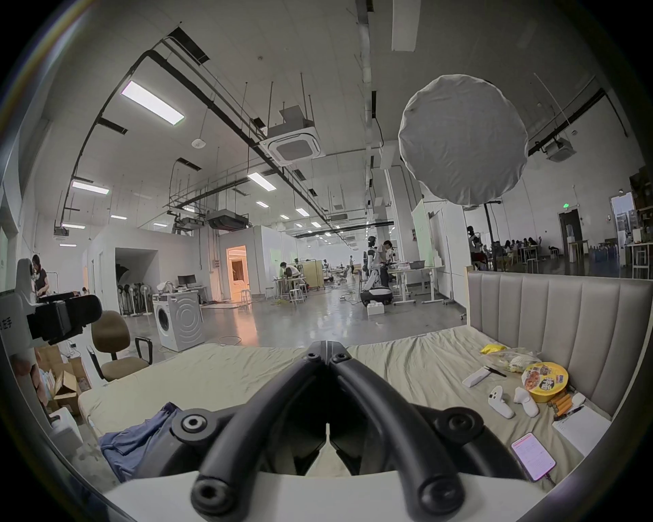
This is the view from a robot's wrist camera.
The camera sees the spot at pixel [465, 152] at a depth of 807 millimeters.
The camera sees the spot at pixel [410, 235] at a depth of 5664 millimeters.
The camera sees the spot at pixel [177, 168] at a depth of 5074 millimeters.
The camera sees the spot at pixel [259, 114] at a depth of 3961 millimeters.
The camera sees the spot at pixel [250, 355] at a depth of 1060 millimeters.
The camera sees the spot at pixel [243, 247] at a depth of 7405 millimeters.
